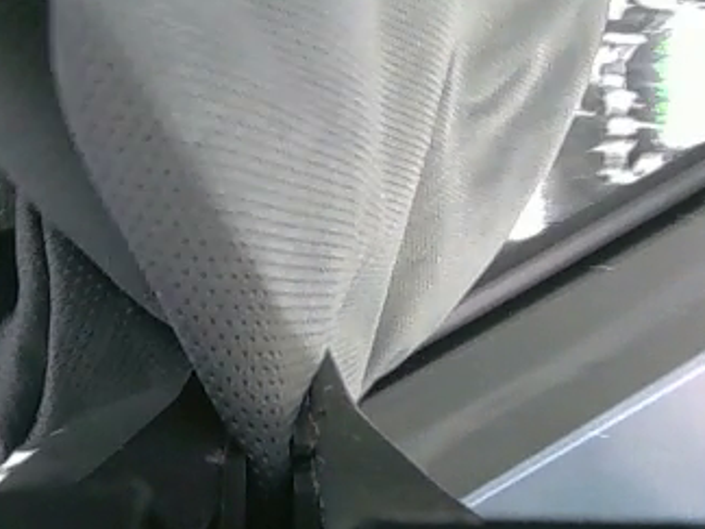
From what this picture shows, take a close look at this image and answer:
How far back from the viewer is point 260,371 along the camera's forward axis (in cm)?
10.3

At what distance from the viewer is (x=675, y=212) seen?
376 millimetres

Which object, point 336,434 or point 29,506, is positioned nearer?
point 29,506

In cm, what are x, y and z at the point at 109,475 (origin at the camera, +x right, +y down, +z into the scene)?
(-2.4, 2.1, 8.2)

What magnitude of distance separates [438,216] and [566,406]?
0.799ft

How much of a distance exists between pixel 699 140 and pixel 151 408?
30.2 cm

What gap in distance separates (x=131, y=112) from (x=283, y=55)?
0.032 m

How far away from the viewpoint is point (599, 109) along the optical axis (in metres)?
0.308

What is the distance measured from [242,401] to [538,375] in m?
0.312

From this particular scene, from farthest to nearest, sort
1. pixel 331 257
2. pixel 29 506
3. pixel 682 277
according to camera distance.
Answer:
1. pixel 682 277
2. pixel 331 257
3. pixel 29 506

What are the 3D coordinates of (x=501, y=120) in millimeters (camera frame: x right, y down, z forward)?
(41, -40, 238)

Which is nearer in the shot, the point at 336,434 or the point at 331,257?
the point at 336,434

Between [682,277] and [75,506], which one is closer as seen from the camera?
[75,506]

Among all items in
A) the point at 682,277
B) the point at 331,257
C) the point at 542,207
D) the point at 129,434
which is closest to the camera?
the point at 129,434

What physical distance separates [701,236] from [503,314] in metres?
0.105

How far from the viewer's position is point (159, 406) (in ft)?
0.347

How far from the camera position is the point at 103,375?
130mm

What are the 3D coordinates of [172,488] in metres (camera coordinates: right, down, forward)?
(-0.017, 0.021, 0.079)

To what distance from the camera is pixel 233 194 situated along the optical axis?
10.7cm

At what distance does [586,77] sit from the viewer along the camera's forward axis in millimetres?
269

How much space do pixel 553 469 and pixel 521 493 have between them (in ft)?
0.072

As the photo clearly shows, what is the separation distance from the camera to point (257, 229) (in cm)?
10.8

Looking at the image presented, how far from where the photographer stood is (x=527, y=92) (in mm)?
244
